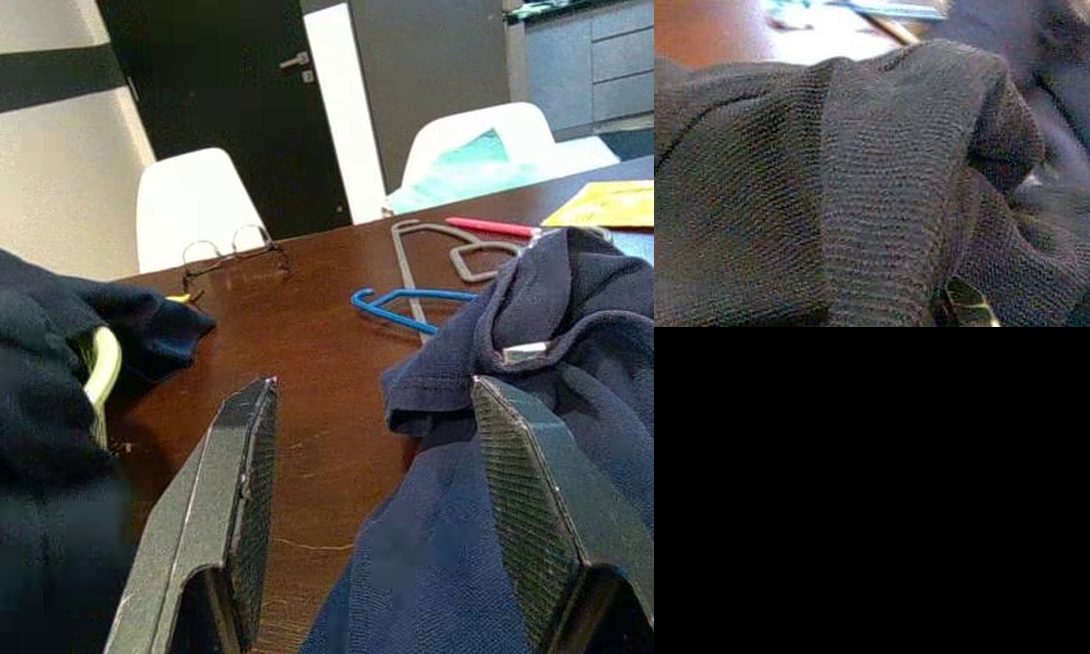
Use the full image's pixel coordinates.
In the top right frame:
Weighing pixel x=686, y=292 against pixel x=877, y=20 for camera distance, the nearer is pixel x=686, y=292.
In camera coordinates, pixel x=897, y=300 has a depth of 0.068 metres.
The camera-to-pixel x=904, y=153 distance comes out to 0.082 metres.
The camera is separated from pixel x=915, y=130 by 0.087 metres.
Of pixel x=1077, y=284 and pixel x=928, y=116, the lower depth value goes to pixel x=928, y=116.
